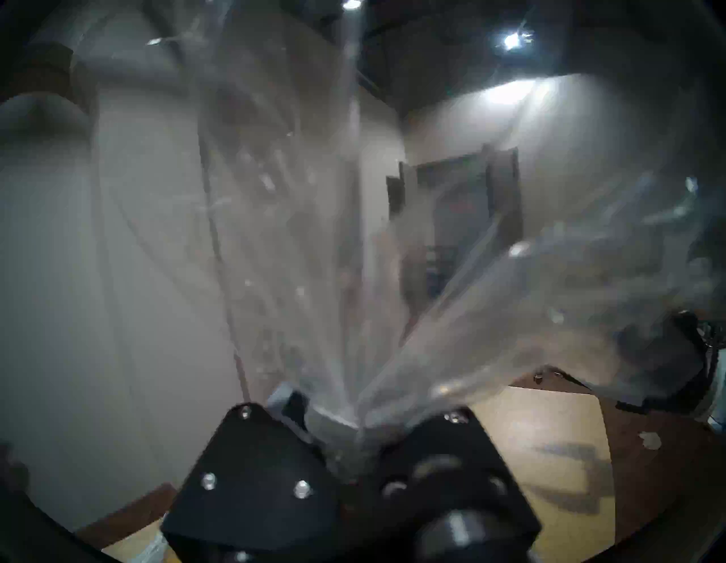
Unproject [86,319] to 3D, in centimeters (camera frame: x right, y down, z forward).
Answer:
(-120.1, 17.6, 101.0)

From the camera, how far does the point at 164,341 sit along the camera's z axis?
1.16 m

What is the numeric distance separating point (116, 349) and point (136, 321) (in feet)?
0.77

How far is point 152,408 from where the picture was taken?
110.1 centimetres

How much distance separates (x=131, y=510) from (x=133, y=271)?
1.22m

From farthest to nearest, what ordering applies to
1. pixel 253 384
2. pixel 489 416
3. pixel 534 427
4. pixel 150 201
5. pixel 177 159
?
pixel 253 384 → pixel 177 159 → pixel 150 201 → pixel 489 416 → pixel 534 427

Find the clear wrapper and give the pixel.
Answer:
[314,235]

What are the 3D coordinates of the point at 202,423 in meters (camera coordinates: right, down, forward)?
(-0.790, 0.727, 1.284)

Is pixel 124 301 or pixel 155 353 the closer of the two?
pixel 124 301

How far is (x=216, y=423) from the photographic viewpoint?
1.35 m

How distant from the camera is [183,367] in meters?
1.23

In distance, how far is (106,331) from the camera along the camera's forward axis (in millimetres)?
1082

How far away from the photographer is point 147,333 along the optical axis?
109.7 centimetres

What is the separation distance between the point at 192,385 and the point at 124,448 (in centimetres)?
48.0

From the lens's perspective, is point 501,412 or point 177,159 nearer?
point 501,412

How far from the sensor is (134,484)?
3.537ft

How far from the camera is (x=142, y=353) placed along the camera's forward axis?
3.522 ft

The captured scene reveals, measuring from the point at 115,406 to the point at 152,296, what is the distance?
57.2 cm
